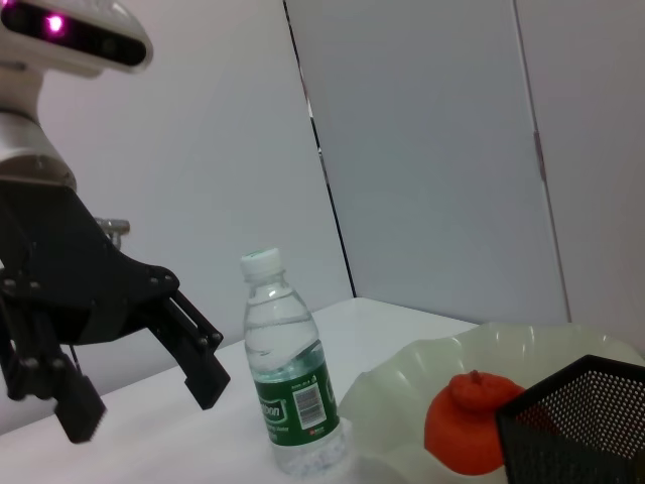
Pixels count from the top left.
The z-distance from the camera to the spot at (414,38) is 0.67m.
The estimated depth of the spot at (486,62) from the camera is 0.59m.
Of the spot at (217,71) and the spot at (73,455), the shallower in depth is the spot at (73,455).
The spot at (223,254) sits 0.88m from the camera.
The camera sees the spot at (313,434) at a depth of 0.48m.
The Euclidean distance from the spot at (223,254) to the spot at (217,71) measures 0.26m.
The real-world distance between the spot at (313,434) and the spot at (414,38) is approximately 0.43m.
